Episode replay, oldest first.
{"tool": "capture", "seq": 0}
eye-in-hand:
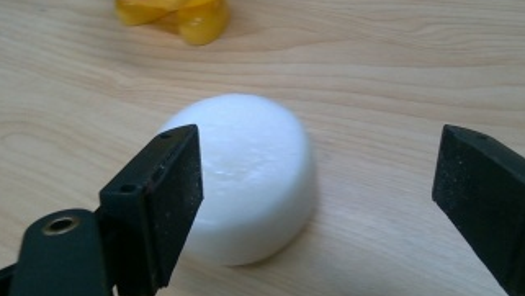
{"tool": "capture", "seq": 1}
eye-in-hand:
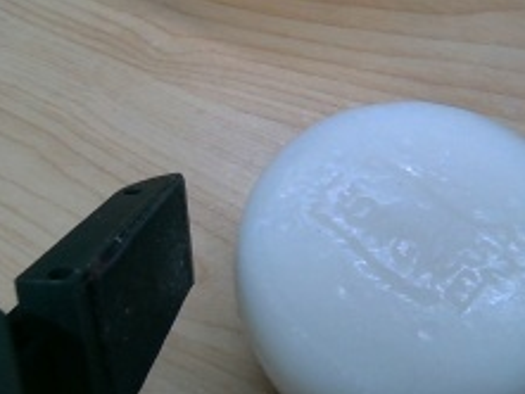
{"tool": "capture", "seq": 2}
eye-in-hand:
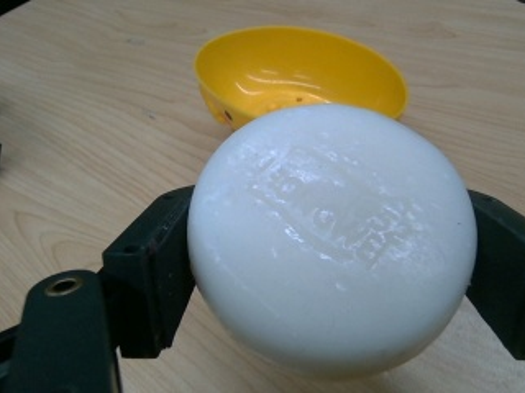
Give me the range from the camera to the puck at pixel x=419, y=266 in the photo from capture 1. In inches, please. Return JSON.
{"result_in": 3.2}
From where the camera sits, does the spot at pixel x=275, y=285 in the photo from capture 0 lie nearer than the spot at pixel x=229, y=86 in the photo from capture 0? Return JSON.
{"result": true}
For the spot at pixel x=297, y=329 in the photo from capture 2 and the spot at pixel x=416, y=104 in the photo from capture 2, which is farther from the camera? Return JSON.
{"result": "spot at pixel x=416, y=104 in the photo from capture 2"}
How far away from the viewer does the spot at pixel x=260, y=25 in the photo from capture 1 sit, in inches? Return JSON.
{"result_in": 6.8}
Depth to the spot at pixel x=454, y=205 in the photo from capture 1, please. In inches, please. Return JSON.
{"result_in": 3.4}
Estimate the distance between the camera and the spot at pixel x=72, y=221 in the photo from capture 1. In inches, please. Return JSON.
{"result_in": 5.7}
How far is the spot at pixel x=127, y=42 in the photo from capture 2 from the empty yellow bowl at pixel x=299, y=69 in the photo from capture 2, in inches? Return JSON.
{"result_in": 8.9}
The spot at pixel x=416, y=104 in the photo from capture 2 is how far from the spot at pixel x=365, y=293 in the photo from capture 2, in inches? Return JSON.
{"result_in": 7.9}
